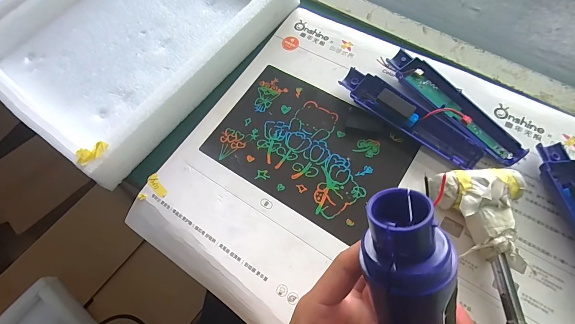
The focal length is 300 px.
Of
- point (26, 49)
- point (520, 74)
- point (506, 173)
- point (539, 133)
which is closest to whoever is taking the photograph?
point (506, 173)

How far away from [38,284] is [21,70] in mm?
407

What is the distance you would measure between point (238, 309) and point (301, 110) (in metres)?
0.23

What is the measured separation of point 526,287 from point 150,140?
404 millimetres

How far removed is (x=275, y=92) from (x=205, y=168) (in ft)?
0.42

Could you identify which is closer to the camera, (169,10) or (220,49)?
(220,49)

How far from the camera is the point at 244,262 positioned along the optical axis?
296 millimetres

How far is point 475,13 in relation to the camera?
16.19 inches

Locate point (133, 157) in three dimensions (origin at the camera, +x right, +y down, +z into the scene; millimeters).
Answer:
(-172, -5, 332)

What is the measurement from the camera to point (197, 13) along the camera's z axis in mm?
414

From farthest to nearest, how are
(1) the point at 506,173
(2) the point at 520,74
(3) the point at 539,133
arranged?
(2) the point at 520,74 → (3) the point at 539,133 → (1) the point at 506,173

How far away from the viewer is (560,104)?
1.114ft

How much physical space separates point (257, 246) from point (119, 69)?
0.29 meters

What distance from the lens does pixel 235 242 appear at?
30.6 cm

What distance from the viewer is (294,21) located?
0.42 meters

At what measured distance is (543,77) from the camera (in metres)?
0.35

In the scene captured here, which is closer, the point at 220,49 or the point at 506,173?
the point at 506,173

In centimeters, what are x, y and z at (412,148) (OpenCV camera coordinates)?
(13.9, -1.6, 33.1)

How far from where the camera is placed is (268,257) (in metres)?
0.29

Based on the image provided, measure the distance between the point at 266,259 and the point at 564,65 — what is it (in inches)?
16.93

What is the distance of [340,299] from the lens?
176 mm

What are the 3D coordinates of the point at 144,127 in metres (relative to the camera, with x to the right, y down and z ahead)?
(-0.154, -0.038, 0.320)

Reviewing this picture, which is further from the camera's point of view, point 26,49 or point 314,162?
point 26,49
